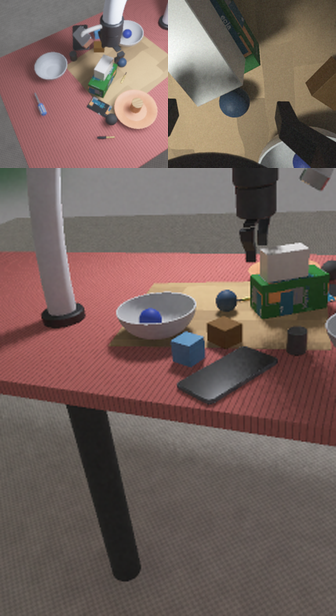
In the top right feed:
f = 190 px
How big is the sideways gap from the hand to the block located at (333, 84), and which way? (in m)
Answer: Just about 0.120 m right.
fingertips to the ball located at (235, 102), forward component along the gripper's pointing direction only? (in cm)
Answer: That'd be 7.8 cm.
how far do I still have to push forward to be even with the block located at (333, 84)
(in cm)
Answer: About 7.7 cm along the axis.
